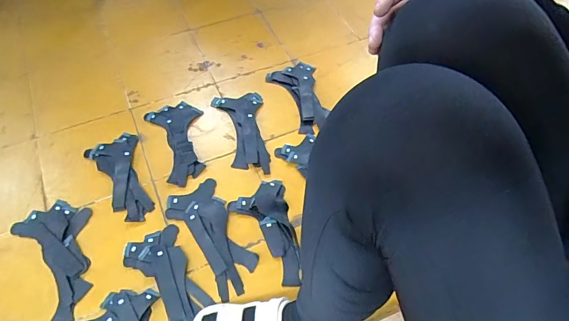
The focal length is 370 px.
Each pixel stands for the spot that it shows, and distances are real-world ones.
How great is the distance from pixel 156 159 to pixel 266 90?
11.59 inches

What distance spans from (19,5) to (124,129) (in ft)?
1.477

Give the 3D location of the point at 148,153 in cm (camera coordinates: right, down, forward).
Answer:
(-27.9, -1.4, 76.4)

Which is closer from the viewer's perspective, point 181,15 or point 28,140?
point 28,140

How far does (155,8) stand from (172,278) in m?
0.827

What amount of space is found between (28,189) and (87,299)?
258 mm

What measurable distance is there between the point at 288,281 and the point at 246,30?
0.635 metres

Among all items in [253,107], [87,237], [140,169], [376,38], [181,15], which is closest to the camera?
[376,38]

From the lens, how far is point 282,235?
26.96 inches

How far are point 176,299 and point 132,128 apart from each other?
14.70 inches

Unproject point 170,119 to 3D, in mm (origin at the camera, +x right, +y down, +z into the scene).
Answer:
(-248, -89, 810)

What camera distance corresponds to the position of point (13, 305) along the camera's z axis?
61.0 cm

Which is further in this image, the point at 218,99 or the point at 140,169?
the point at 218,99

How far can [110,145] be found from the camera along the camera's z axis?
772 millimetres

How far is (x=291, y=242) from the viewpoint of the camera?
67.9cm

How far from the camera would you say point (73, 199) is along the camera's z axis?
0.711m

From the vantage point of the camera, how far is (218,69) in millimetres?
899

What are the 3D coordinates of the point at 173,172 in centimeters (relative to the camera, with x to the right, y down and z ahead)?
(-22.1, 2.4, 74.4)

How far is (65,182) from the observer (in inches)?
28.45

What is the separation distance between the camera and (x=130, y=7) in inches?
41.35

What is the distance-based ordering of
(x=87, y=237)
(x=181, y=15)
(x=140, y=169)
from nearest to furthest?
(x=87, y=237), (x=140, y=169), (x=181, y=15)

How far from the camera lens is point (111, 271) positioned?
0.646 meters
